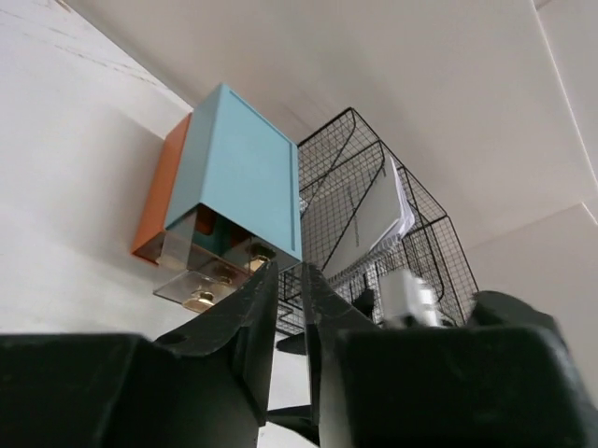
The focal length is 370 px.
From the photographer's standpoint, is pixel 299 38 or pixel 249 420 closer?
pixel 249 420

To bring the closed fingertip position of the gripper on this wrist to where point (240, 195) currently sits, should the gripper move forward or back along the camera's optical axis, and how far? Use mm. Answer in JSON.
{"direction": "forward", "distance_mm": 287}

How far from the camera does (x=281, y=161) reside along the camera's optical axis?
55.2cm

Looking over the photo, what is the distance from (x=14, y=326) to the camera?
0.332 metres

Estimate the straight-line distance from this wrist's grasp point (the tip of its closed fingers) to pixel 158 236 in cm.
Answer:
31.6

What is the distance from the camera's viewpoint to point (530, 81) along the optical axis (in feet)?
2.164

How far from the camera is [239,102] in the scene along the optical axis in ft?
1.743

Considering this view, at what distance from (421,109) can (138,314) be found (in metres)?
0.610

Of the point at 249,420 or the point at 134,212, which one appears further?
the point at 134,212

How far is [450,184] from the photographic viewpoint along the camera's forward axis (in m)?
0.855

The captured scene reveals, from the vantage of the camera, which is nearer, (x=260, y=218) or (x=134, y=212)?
(x=260, y=218)

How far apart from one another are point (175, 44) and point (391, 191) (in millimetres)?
445

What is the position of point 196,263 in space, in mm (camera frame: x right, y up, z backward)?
(-135, -44, -469)

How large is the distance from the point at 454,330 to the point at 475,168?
0.880 meters

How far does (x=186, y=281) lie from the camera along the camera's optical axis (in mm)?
358

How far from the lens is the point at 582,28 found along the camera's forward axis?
593 mm

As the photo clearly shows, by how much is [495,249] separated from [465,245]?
0.076 m

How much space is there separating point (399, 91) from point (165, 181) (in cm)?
45.7

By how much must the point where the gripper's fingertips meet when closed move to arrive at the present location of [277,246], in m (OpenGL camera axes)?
(-0.023, -0.005, -0.300)

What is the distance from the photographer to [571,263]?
0.848 m

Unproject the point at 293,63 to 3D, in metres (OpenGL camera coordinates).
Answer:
(-0.014, 0.294, -0.646)

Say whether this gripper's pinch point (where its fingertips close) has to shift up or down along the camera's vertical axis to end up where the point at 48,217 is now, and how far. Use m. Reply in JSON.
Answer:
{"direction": "up", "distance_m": 0.030}

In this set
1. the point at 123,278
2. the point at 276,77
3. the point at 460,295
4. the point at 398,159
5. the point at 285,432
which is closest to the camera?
the point at 123,278

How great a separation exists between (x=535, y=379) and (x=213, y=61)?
711mm

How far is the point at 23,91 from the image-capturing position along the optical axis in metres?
0.438

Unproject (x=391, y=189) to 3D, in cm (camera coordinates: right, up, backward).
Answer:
(14.4, 6.4, -58.1)

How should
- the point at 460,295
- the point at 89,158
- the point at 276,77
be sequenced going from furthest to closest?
the point at 460,295, the point at 276,77, the point at 89,158
